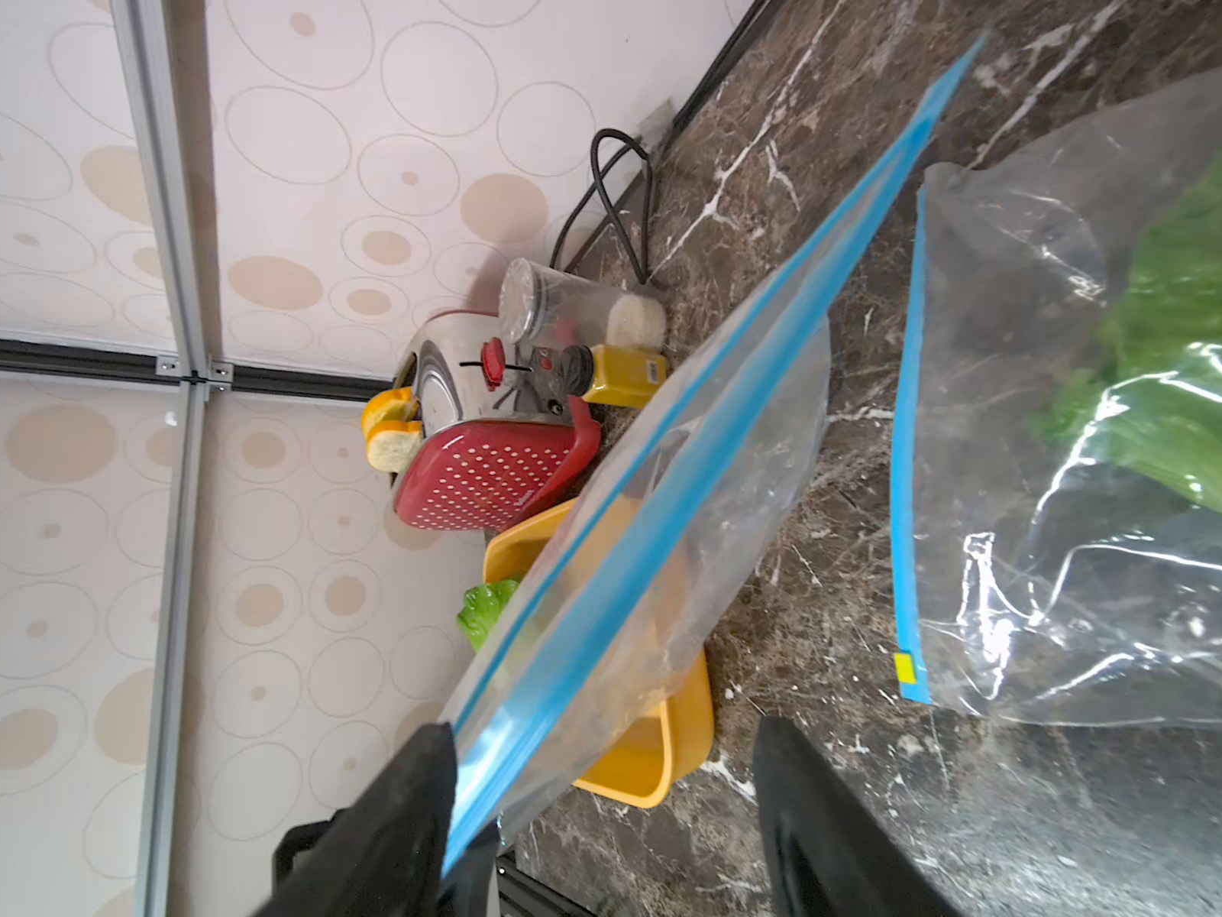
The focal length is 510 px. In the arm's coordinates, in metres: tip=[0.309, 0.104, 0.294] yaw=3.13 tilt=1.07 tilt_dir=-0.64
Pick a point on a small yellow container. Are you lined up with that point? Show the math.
Small yellow container: pixel (621, 373)
Where the gripper would land if lowered straight down: (1040, 612)
Error right in the picture ≈ -0.295 m
Error up in the picture ≈ 0.152 m
Picture right, in the arm's axes = (cos(yaw), sin(yaw)) = (cos(3.13), sin(3.13)) = (-1.000, 0.012)
Picture up, in the arm's axes = (-sin(yaw), cos(yaw)) = (-0.012, -1.000)
Move = error right * picture right + error up * picture up = -0.295 * (-1.000, 0.012) + 0.152 * (-0.012, -1.000) = (0.293, -0.156) m
Goal = tip + move = (0.309, 0.104) + (0.293, -0.156) = (0.602, -0.052) m
Length of the move = sqrt(0.293^2 + (-0.156)^2) = 0.332 m
Lined up (within 0.02 m)? 0.332 >= 0.02, so no
